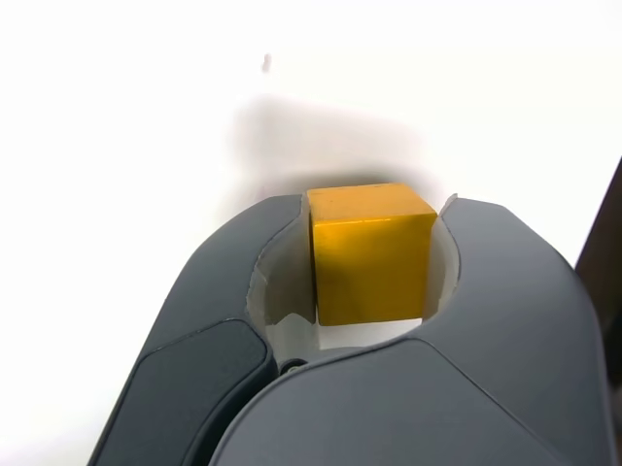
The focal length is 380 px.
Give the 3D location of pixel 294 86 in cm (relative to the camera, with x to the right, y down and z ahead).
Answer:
(-0.6, -7.1, 18.4)

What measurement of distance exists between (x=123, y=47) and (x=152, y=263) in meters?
0.11

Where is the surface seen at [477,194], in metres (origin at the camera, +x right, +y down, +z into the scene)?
(0.098, -0.023, 0.219)

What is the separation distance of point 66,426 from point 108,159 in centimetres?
17.0

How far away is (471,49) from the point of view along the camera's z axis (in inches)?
7.48

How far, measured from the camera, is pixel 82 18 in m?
0.16

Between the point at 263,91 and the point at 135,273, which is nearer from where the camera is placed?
the point at 263,91

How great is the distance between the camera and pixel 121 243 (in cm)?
19.7

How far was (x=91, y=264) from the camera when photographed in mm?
198

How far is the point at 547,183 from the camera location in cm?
22.4

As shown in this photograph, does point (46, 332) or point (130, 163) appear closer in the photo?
point (130, 163)

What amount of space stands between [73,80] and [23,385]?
0.572ft

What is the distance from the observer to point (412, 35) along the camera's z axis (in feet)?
0.60

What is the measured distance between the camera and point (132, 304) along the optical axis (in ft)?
0.69

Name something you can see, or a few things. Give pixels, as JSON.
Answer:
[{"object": "yellow cube", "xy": [371, 250]}]

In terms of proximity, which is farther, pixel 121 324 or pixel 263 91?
pixel 121 324

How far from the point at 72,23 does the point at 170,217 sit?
3.71 inches

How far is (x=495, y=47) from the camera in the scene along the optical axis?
0.628ft
